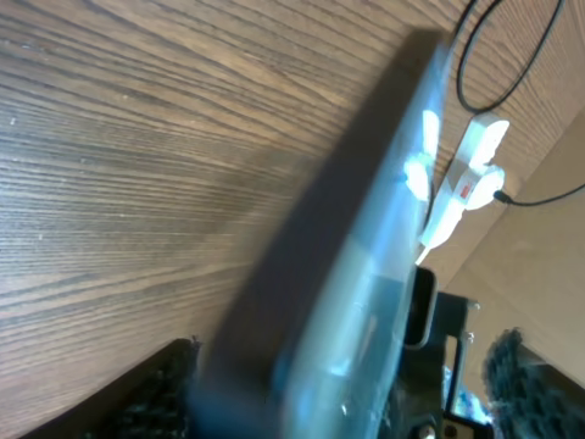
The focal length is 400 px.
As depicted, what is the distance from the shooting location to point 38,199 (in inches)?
8.65

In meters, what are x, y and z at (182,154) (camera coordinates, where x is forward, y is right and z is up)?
(0.253, -0.067, 0.040)

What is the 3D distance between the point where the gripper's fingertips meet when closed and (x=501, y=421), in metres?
0.041

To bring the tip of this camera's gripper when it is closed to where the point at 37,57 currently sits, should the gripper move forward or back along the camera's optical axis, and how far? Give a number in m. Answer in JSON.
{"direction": "forward", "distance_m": 0.087}

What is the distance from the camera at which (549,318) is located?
0.726 m

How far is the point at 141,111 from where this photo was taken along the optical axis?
22.2 centimetres

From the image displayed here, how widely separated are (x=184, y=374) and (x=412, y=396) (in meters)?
0.114

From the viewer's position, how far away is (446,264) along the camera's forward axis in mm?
770

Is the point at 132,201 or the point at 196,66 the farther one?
the point at 132,201

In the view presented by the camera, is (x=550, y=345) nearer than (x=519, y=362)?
No

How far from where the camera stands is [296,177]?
1.088 ft

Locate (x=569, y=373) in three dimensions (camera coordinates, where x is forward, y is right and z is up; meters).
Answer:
(0.697, 0.528, -0.295)

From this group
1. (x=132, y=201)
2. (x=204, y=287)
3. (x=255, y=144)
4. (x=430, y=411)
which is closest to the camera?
(x=430, y=411)

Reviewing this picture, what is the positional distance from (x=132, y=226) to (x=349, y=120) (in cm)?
18.3

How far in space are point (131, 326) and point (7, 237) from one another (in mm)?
127

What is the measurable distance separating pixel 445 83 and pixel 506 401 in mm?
357

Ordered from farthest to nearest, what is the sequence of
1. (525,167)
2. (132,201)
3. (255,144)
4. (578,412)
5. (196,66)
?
(525,167)
(255,144)
(132,201)
(196,66)
(578,412)

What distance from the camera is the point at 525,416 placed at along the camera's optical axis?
7.4 centimetres

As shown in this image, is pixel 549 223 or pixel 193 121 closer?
pixel 193 121

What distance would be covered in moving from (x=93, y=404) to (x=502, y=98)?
1.734 ft

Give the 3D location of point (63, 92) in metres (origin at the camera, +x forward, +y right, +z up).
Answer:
(0.195, -0.106, 0.059)

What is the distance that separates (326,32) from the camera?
0.849ft

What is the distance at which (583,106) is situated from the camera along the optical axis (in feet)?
2.266

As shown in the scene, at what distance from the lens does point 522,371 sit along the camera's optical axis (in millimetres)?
73

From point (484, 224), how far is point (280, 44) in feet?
2.189

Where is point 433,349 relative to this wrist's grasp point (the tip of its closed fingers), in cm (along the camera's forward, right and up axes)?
(10.0, 6.3, -3.2)

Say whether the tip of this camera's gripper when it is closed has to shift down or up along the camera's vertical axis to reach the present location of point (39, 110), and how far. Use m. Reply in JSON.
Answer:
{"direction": "up", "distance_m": 0.084}
